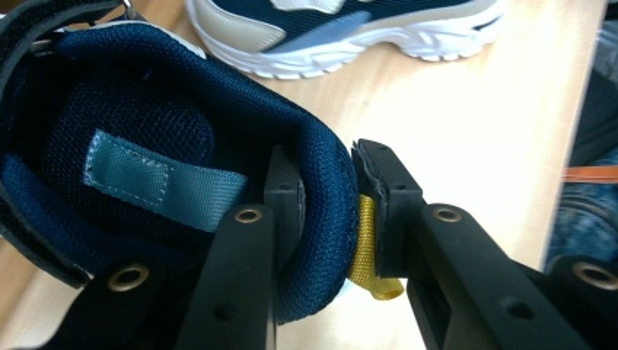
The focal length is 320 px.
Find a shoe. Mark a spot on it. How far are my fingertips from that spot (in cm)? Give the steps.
Where the fingertips would meet: at (323, 161), depth ≈ 10.8 cm
Shoe: at (286, 40), depth ≈ 19.0 cm
Forward = object depth - fingertip depth = 19.0 - 10.8 = 8.2 cm
Right of the fingertips ≈ -1.8 cm
Down from the fingertips ≈ -7.7 cm
Straight-line distance = √(forward² + right² + down²) = √(8.2² + (-1.8)² + (-7.7)²) = 11.4 cm
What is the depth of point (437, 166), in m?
0.23
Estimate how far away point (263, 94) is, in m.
0.10
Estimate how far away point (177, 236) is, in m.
0.10
